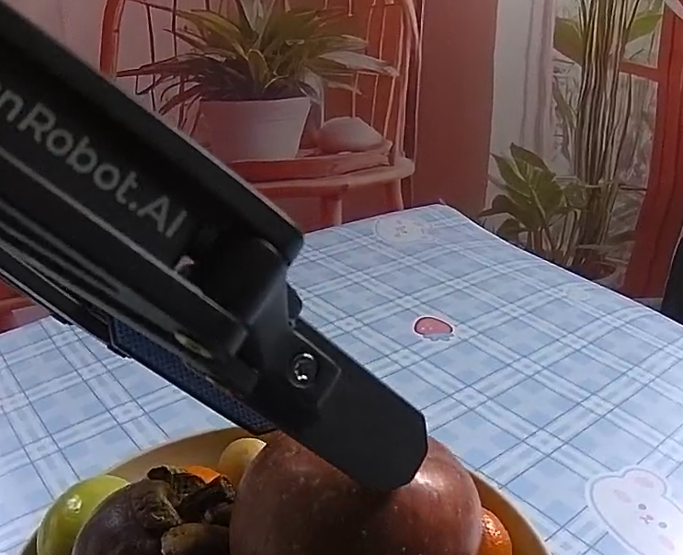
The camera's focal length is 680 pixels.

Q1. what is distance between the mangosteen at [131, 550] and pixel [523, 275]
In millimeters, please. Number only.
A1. 420

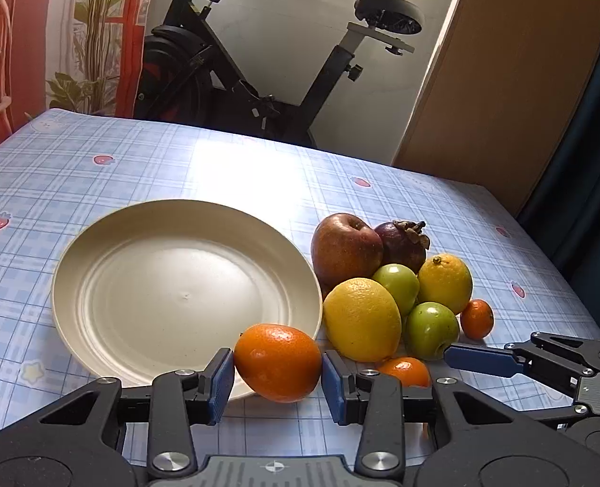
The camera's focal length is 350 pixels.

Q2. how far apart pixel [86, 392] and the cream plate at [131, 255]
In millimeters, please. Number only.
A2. 214

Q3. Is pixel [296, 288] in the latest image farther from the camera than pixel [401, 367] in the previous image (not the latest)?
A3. No.

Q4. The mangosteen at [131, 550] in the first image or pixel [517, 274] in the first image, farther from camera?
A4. pixel [517, 274] in the first image

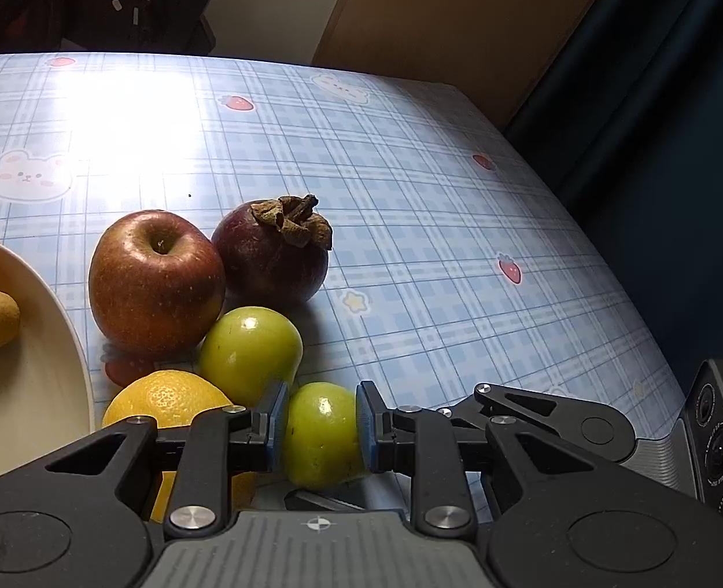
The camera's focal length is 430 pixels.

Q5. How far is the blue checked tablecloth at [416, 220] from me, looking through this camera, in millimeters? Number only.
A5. 338

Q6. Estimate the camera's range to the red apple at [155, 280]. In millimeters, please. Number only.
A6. 153

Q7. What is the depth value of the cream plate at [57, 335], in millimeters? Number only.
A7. 152

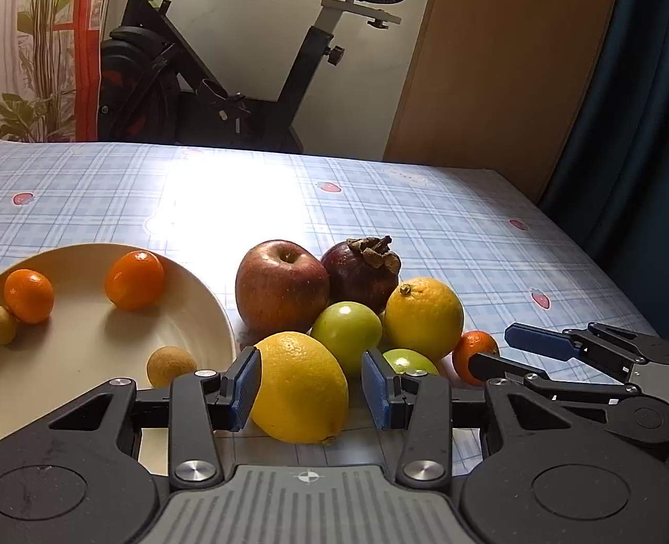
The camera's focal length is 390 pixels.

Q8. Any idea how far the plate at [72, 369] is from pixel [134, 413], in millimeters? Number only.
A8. 159

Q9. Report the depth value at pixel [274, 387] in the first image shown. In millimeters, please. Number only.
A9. 115

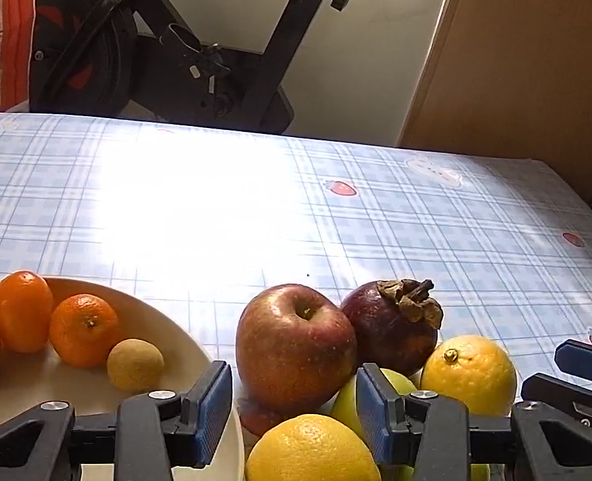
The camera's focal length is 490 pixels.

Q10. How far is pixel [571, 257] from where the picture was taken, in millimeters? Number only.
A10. 455

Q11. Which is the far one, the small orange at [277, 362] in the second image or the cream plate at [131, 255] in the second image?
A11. cream plate

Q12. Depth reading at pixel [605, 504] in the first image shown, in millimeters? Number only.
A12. 294

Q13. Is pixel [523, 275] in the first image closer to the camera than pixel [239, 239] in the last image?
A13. No.

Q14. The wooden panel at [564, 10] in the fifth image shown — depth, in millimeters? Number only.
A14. 525

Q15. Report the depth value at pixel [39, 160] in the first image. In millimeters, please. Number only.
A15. 74

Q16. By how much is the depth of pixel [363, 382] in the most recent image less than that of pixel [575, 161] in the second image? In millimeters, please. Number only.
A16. 442

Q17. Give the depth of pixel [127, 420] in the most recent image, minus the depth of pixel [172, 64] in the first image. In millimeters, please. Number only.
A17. -738

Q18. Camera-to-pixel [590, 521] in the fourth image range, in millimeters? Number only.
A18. 41

